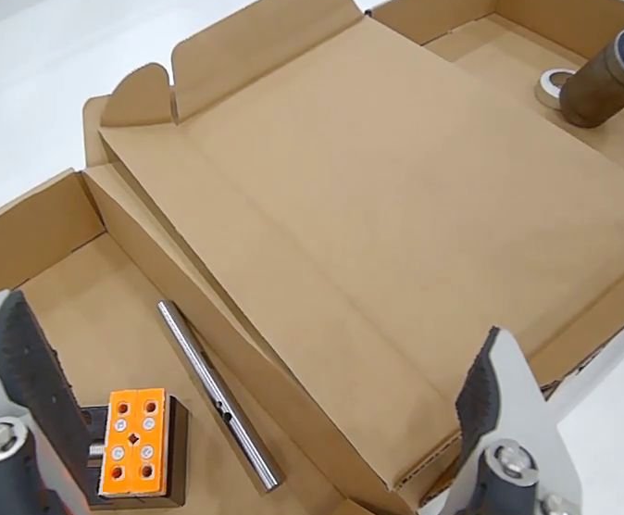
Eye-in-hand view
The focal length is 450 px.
The depth of the steel rod seen at x=219, y=395 exceeds that of the orange block seen at x=134, y=443 by 5.6 centimetres.
The depth of the surface at x=445, y=8 exceeds that of the surface at x=478, y=440 by 41.7 centimetres.
The depth of the surface at x=112, y=175 exceeds that of the surface at x=301, y=469 by 5.6 centimetres.
The range from the camera to the surface at x=123, y=288 is 33.0 centimetres.
